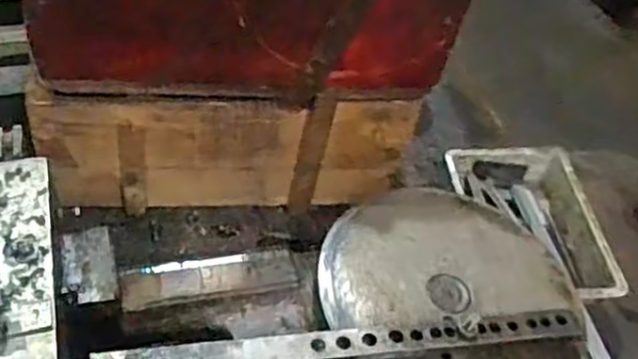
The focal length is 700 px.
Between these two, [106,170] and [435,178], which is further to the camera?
[435,178]

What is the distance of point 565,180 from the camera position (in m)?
0.778

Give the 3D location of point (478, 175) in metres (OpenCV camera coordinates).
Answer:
(0.165, -0.006, 0.790)

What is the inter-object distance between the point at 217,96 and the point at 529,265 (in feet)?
0.920

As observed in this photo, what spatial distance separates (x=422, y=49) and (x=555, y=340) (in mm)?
239

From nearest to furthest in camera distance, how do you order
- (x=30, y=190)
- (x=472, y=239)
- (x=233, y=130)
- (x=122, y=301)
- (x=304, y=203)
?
(x=30, y=190), (x=122, y=301), (x=472, y=239), (x=233, y=130), (x=304, y=203)

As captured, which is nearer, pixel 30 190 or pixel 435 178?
pixel 30 190

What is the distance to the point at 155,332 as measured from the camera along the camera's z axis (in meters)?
0.540

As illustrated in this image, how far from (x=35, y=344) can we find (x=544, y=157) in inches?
22.63

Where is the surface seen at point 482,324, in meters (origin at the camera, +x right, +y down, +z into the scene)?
(0.108, 0.097, 0.518)

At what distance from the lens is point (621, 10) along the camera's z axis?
8.147ft

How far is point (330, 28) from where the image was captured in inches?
21.97

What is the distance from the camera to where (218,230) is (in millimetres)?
715

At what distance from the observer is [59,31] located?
1.749 ft

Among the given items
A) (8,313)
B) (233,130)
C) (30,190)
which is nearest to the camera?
(8,313)

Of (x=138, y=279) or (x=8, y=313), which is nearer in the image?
(x=8, y=313)

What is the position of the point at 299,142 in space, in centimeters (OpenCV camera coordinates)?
(-2.0, -3.5, 66.7)

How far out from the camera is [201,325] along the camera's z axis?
1.813 ft

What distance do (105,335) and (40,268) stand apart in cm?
9.8

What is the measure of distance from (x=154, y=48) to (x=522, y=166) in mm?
438

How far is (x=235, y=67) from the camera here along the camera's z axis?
0.580 m

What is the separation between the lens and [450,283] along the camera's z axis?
556mm

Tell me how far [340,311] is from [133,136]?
248mm
